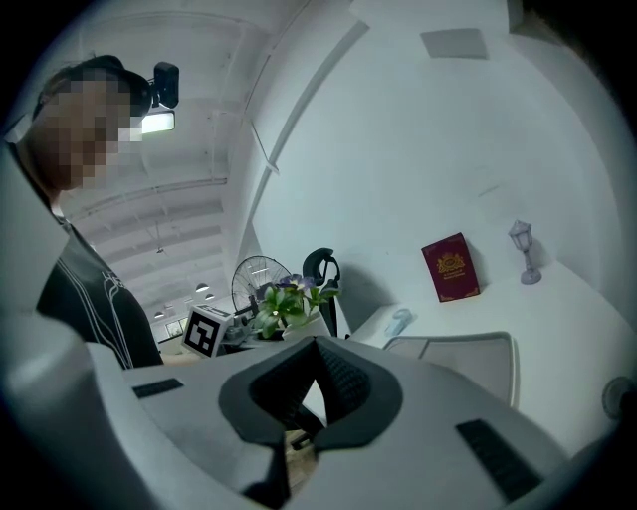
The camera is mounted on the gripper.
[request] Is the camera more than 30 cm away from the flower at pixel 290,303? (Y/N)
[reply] N
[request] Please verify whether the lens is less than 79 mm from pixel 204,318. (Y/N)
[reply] N
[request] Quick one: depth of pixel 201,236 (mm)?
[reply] 3484 mm
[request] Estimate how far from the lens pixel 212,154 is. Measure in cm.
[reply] 155.7 cm
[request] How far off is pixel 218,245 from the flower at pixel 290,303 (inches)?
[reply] 195.2 in
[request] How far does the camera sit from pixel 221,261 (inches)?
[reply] 181.8 in
